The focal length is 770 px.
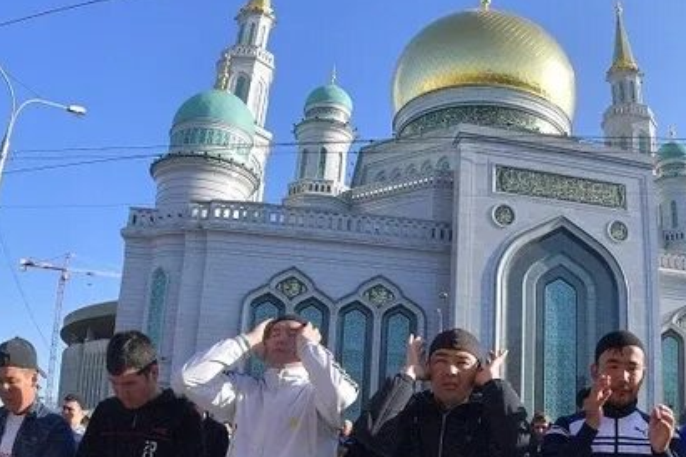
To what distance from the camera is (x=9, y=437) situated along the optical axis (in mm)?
3483

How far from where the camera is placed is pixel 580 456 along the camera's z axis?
253 centimetres

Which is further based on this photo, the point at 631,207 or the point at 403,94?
the point at 403,94

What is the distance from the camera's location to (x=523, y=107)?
85.7 feet

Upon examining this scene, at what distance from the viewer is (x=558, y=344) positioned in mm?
20303

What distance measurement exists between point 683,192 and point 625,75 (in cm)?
605

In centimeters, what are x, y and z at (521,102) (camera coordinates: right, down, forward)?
(614, -426, 2617)

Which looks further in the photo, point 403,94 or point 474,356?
point 403,94

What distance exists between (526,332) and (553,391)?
1.72m

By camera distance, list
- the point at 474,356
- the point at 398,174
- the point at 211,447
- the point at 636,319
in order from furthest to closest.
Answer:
the point at 398,174
the point at 636,319
the point at 211,447
the point at 474,356

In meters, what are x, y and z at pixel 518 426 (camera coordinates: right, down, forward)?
(0.61, 0.69, 2.57)

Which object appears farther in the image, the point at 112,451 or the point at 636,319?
the point at 636,319

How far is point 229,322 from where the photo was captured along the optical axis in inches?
765

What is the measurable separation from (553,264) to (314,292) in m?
6.64

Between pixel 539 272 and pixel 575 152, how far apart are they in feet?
12.4

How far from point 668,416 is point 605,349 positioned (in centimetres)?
33

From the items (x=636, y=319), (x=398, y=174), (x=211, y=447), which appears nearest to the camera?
(x=211, y=447)

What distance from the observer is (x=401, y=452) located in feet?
8.88

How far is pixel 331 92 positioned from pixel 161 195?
30.2 feet

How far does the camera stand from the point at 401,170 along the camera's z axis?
25884mm

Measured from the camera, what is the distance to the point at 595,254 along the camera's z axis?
21.0 meters

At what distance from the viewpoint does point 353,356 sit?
1993 centimetres

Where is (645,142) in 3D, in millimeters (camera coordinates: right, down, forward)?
(11544, -3291, 28514)
